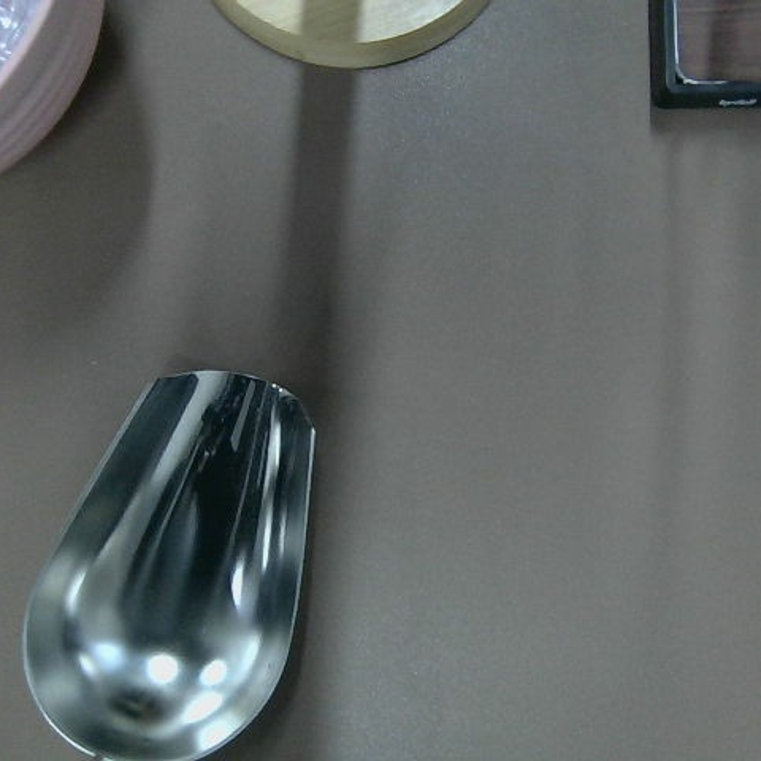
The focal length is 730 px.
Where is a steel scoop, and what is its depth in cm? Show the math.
Location: (170, 588)
Opposite edges: (61, 542), (298, 595)
Apparent size = √((298 − 61)² + (595 − 542)²) = 243 px
Physical size ≈ 9.3 cm
Depth = focal length × physical size ÷ apparent size = 730 × 9.3 ÷ 243 = 27.9 cm
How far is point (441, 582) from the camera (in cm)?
31.3
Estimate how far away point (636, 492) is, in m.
0.314
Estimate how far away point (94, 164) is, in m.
0.316
